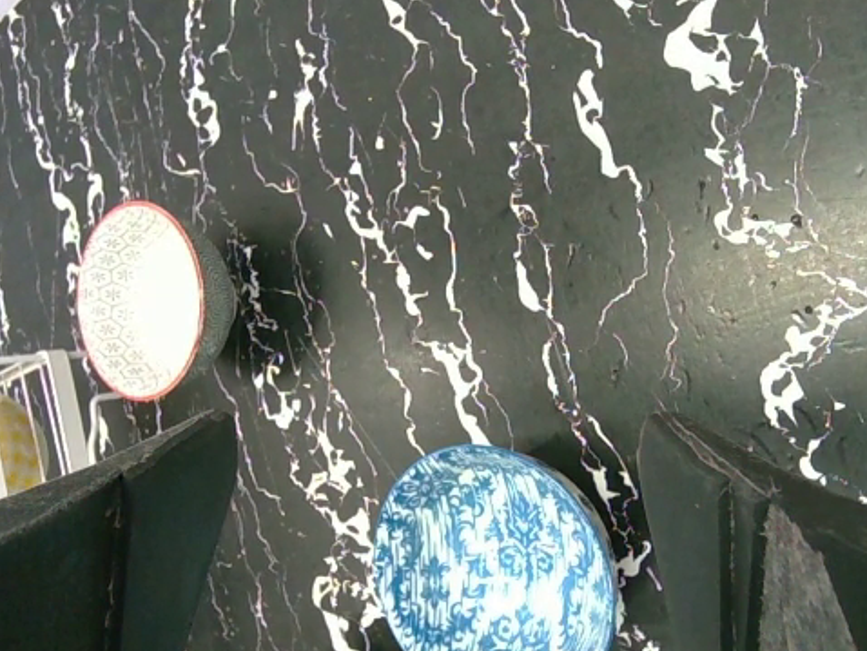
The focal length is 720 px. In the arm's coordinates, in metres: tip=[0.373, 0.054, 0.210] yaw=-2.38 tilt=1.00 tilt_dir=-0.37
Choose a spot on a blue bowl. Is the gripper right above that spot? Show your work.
Blue bowl: at (494, 555)
Spot straight below the gripper: (686, 377)
Error right in the picture: about -0.091 m
Error up in the picture: about -0.091 m
Picture right, in the arm's axes = (cos(yaw), sin(yaw)) = (cos(-2.38), sin(-2.38)) = (-0.724, -0.690)
Picture up, in the arm's axes = (-sin(yaw), cos(yaw)) = (0.690, -0.724)
Move = error right * picture right + error up * picture up = -0.091 * (-0.724, -0.690) + (-0.091) * (0.690, -0.724) = (0.003, 0.129) m
Target = tip + move = (0.373, 0.054) + (0.003, 0.129) = (0.376, 0.183) m
Distance to move = sqrt(0.003^2 + 0.129^2) = 0.129 m
Lined up (within 0.02 m)? 0.129 >= 0.02, so no
